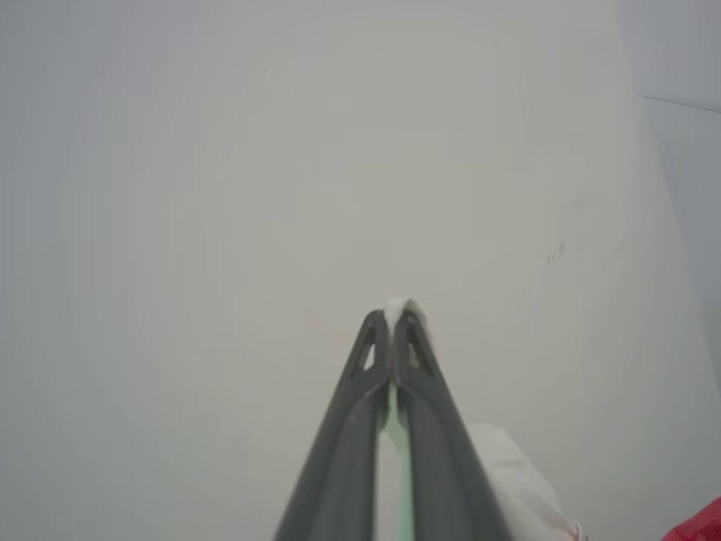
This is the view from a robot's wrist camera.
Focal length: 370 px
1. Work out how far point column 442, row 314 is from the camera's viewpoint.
Close to 18.3 in.
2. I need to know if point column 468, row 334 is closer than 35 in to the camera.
Yes.
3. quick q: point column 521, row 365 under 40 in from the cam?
Yes.
